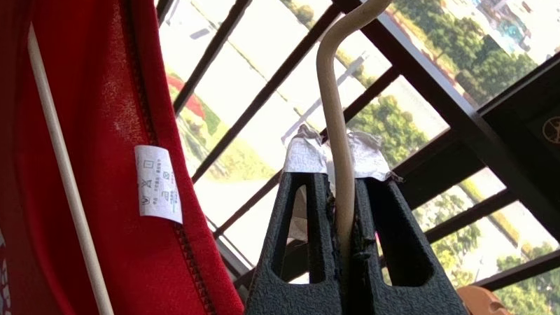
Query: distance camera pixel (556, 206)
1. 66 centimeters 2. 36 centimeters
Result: 1
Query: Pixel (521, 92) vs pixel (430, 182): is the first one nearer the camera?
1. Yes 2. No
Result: 1
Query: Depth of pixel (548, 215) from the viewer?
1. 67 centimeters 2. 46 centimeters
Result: 1
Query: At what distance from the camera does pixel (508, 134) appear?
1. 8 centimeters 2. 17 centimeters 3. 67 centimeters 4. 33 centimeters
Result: 3
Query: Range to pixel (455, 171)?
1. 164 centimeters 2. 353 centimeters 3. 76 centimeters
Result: 3
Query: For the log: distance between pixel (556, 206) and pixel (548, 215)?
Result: 2 centimeters.
